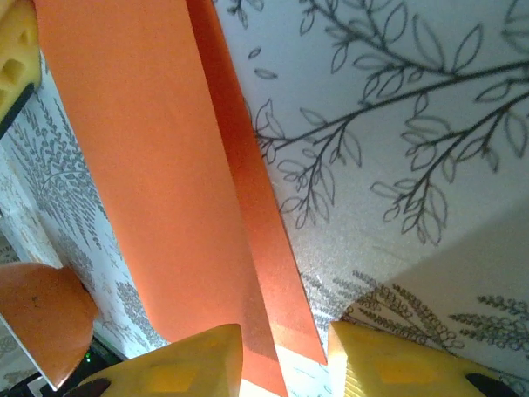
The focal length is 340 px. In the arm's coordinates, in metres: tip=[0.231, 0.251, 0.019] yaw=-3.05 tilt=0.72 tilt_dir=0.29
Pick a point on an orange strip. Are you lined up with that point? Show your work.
Orange strip: at (125, 63)
Spot straight below the gripper: (305, 318)
Error right in the image ≈ -0.063 m
Error up in the image ≈ 0.064 m
Image right, in the arm's axes = (cos(yaw), sin(yaw)) = (cos(-3.05), sin(-3.05)) = (-0.996, -0.091)
Image up, in the arm's axes = (-sin(yaw), cos(yaw)) = (0.091, -0.996)
Move = error right · image right + error up · image up = -0.063 · (-0.996, -0.091) + 0.064 · (0.091, -0.996) = (0.069, -0.058) m
Target = tip + move = (0.231, 0.251) + (0.069, -0.058) = (0.300, 0.193) m
Distance to move = √(0.069² + (-0.058)²) = 0.090 m
Lined up (within 0.02 m)? 0.090 ≥ 0.02, so no
